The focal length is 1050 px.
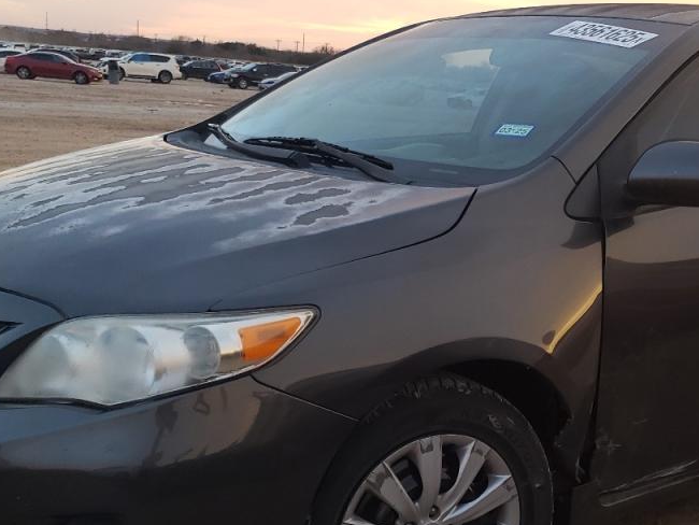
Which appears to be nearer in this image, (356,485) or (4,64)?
(356,485)

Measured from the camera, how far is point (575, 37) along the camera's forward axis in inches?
133

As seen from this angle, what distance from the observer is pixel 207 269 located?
7.69ft

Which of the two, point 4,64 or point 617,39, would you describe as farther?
point 4,64

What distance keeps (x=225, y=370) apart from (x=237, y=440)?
0.15m

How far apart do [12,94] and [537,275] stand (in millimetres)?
33319

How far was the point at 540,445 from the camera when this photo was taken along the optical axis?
8.75ft

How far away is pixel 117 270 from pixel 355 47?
6.92ft

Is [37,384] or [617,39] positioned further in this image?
[617,39]

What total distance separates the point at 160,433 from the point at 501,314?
87 centimetres

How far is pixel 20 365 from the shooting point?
2.25 m

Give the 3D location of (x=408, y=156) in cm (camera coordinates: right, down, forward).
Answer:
(17, -31, 311)

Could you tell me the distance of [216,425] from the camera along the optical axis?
2187 millimetres

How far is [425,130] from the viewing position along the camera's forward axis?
3276mm

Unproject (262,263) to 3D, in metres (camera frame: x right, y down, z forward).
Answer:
(-0.19, 0.00, 2.36)

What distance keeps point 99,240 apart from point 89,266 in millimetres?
130

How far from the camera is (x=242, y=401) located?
221cm

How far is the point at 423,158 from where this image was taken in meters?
3.06

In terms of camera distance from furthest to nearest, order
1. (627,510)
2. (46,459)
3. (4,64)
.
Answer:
(4,64), (627,510), (46,459)

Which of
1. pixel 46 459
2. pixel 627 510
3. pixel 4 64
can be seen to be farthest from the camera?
pixel 4 64

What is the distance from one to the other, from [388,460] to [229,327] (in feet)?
1.65

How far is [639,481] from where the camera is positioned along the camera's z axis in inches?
116

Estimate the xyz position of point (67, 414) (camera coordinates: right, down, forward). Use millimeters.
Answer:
(-570, 311, 2178)
